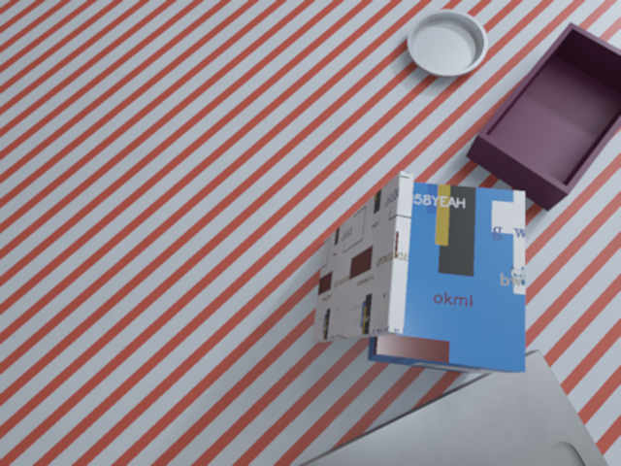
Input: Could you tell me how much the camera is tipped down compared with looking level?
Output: ~73 deg
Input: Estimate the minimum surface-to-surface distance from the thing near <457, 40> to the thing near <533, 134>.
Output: ~0.04 meters
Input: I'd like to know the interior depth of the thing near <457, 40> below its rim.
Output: ~0.01 meters
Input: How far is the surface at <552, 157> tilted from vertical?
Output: ~90 deg
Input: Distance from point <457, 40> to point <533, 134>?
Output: ~0.11 meters
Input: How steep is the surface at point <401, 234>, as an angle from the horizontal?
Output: ~17 deg
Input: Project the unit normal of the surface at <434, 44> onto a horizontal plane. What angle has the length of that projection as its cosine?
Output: ~90 deg
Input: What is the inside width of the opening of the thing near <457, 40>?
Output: ~0.06 meters
